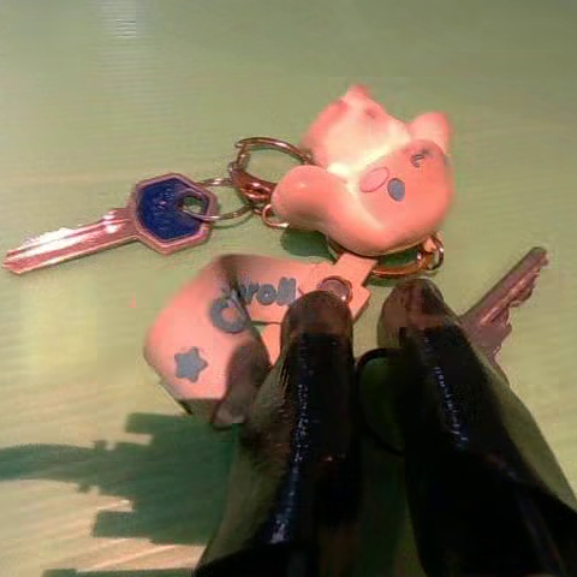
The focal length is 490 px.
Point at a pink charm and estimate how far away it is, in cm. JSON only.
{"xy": [378, 192], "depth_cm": 11.6}
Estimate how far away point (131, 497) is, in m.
0.091
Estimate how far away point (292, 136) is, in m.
0.149
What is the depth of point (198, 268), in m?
0.117
